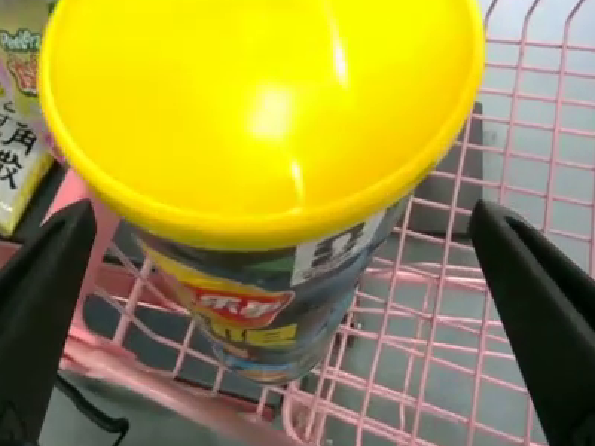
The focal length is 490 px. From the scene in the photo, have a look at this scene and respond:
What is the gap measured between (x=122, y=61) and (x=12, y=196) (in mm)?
436

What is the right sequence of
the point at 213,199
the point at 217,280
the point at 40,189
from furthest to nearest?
the point at 40,189
the point at 217,280
the point at 213,199

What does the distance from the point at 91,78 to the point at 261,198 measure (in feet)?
0.107

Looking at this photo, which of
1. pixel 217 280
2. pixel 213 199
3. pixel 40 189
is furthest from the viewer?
pixel 40 189

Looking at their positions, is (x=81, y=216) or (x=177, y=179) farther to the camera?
(x=81, y=216)

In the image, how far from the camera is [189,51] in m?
0.073

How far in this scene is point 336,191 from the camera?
0.066 m

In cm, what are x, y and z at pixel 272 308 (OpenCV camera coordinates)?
(-0.6, 1.8, 10.3)

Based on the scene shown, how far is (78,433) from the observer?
0.836 metres

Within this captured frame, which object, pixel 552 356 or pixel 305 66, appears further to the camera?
pixel 552 356

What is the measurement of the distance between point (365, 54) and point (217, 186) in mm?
29

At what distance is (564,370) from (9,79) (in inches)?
15.72

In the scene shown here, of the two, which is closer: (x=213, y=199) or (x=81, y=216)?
(x=213, y=199)

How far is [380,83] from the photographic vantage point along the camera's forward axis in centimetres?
7.0

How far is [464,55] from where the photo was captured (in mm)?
71

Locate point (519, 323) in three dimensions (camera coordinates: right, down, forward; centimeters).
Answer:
(4.5, 2.1, 10.6)

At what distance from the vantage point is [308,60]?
0.072 meters

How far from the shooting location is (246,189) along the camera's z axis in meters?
0.066

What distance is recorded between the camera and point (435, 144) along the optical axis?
67 mm

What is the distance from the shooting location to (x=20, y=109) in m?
0.372

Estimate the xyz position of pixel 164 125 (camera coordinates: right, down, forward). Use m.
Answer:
(-0.019, -0.014, 0.068)
